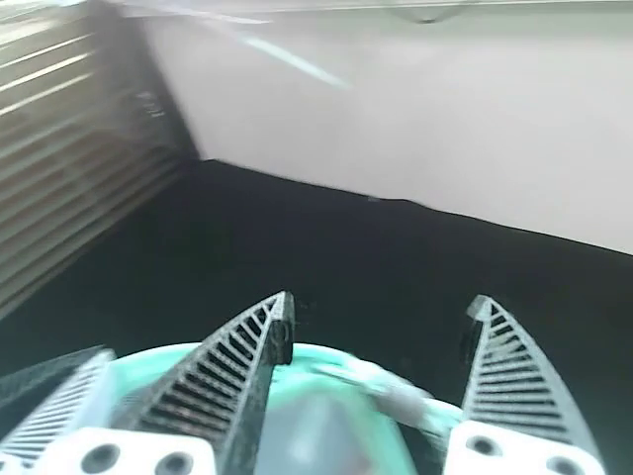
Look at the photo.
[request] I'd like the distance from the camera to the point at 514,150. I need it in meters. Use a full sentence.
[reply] Seen from the camera, the point at 514,150 lies at a depth of 0.43 m.
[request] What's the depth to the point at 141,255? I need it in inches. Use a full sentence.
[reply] The range from the camera to the point at 141,255 is 27 in.
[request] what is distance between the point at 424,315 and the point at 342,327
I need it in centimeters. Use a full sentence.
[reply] Taking depth into account, the point at 424,315 and the point at 342,327 are 9 cm apart.
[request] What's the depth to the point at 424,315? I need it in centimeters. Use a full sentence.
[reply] In this image, the depth of the point at 424,315 is roughly 46 cm.
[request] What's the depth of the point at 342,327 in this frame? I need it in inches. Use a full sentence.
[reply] The distance from the camera to the point at 342,327 is 19 in.
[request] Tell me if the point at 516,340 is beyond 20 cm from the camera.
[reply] no
